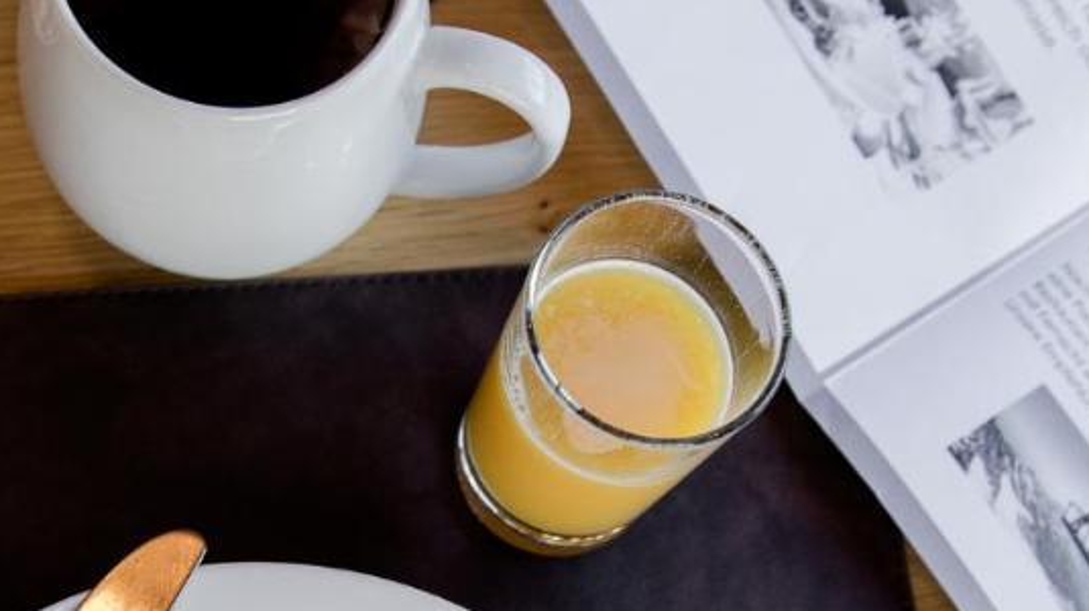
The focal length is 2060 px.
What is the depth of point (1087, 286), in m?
0.493
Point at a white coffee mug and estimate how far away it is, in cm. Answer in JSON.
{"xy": [261, 147], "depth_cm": 38.2}
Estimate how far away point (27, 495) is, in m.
0.456
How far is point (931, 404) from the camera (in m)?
0.481
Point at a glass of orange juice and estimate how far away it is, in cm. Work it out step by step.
Pixel: (619, 369)
Opposite edges: (497, 534), (731, 220)
Apparent size = √((731 − 497)² + (534 − 220)²) = 392 px
True size ≈ 8.3 cm
Depth = focal length × true size / apparent size = 2060 × 8.3 / 392 = 43.6 cm
